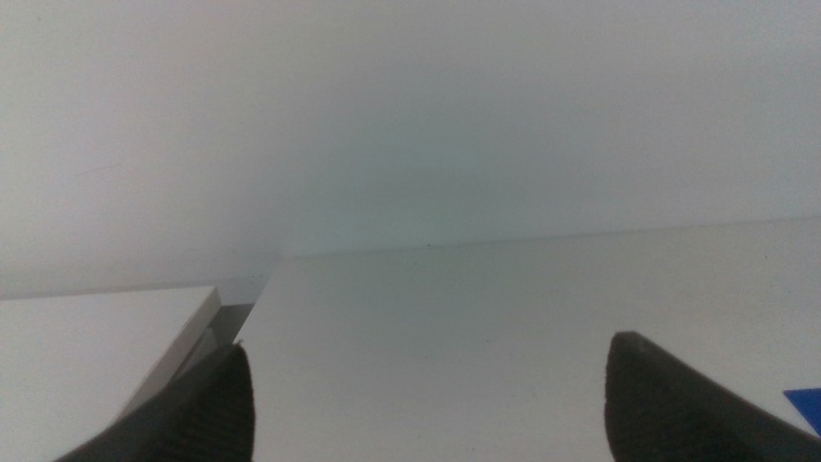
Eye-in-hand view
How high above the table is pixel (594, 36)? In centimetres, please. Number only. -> 20.9
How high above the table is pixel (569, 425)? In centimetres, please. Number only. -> 0.0
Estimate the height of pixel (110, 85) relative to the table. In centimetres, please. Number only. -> 21.2
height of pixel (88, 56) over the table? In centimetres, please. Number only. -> 24.2
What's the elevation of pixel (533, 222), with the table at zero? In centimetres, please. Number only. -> 1.8
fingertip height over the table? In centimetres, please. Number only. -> 19.6
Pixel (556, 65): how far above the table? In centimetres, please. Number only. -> 18.6
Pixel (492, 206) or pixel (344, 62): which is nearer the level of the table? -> pixel (492, 206)
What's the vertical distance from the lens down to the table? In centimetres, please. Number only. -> 26.8
